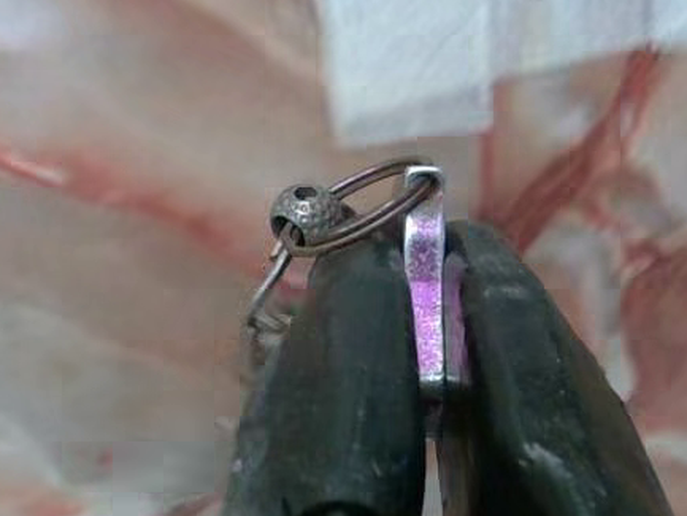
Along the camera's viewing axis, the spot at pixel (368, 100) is 12 centimeters out.
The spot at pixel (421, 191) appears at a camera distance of 10 centimeters.
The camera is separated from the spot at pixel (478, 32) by 12 centimeters.
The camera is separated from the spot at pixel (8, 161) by 13 centimeters.
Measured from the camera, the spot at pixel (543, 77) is 12 centimeters away.
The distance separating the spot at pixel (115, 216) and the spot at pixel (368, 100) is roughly 6 centimeters.
